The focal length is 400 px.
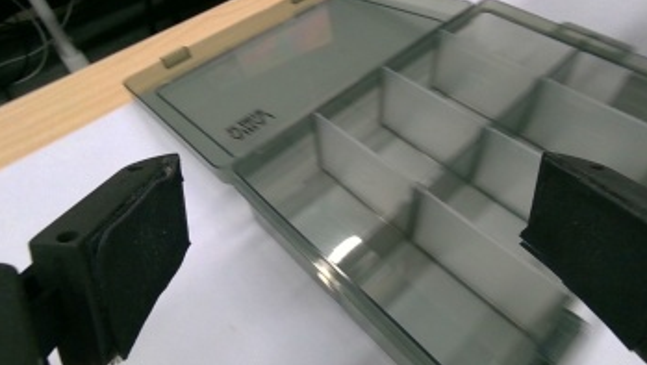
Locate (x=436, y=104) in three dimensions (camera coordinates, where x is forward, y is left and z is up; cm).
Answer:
(19.6, -5.6, 3.8)

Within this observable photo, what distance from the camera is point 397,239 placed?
0.193 meters

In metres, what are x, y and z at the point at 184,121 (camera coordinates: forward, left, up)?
(0.252, 0.087, 0.038)

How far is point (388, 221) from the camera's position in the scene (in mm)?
194

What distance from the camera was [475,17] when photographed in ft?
0.814

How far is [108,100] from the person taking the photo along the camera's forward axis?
30.6cm

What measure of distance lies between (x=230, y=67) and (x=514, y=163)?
19.9cm

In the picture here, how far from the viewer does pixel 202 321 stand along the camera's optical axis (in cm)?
17.7

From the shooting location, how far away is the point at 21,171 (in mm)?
240

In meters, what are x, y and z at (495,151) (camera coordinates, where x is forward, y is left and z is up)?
(0.184, -0.080, 0.015)

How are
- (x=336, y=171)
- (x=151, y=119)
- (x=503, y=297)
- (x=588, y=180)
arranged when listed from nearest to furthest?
(x=588, y=180) → (x=503, y=297) → (x=336, y=171) → (x=151, y=119)

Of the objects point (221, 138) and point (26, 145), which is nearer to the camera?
point (221, 138)

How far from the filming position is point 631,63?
20.8 cm

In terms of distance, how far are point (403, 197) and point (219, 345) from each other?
10.0cm

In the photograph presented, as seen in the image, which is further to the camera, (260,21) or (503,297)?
(260,21)

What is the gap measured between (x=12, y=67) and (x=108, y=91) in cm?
145.2

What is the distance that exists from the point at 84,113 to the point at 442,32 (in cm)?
25.8

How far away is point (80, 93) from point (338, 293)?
0.277 metres

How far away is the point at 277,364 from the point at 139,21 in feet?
5.560

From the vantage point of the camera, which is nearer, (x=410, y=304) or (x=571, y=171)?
(x=571, y=171)

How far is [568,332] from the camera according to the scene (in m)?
0.133

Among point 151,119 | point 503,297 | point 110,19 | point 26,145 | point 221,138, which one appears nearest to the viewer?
point 503,297

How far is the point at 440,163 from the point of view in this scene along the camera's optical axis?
0.723 feet
